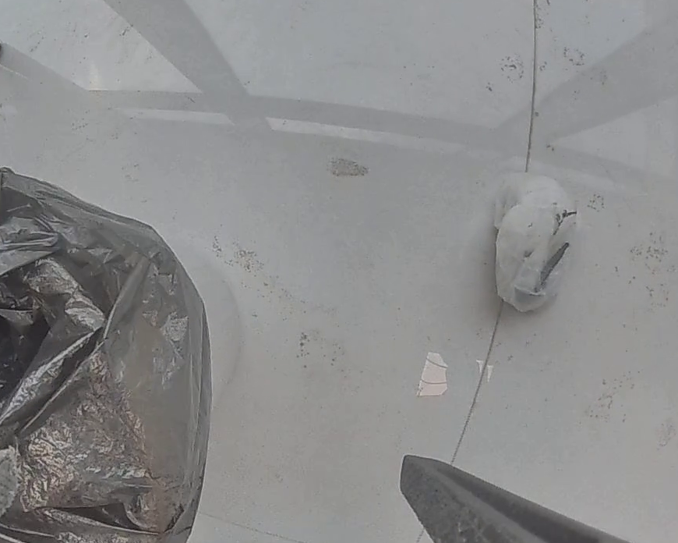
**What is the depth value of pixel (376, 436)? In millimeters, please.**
381 mm

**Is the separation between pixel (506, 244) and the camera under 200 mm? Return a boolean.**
false

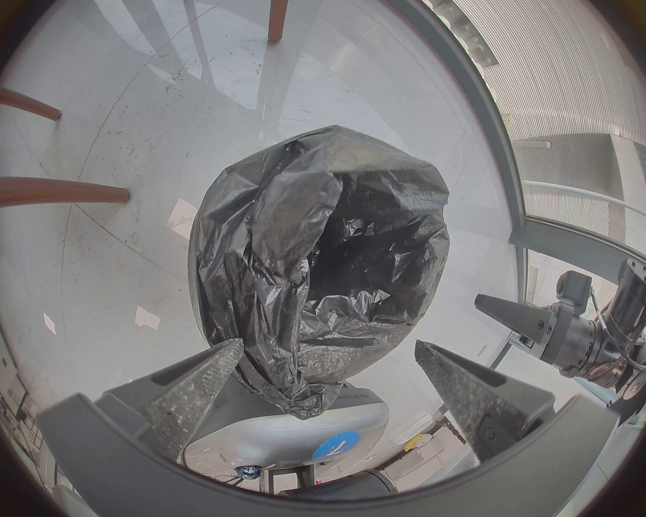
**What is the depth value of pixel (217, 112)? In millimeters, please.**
226 mm

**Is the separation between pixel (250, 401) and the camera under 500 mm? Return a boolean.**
true

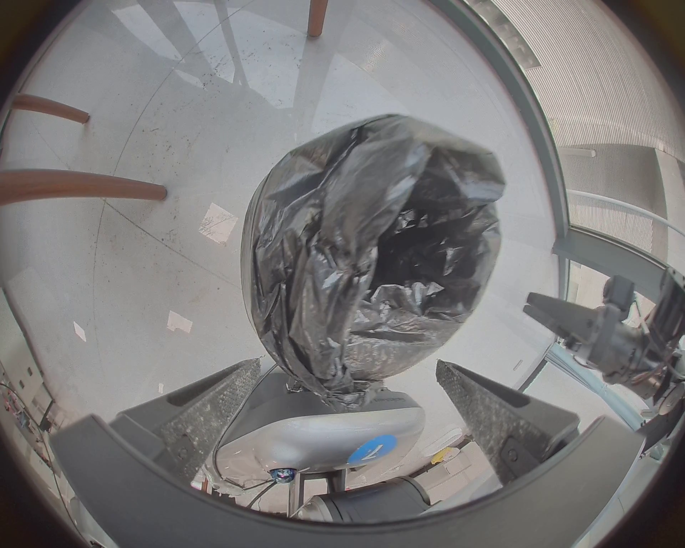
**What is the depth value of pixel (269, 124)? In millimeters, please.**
241 mm

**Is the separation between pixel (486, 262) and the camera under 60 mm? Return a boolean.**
false

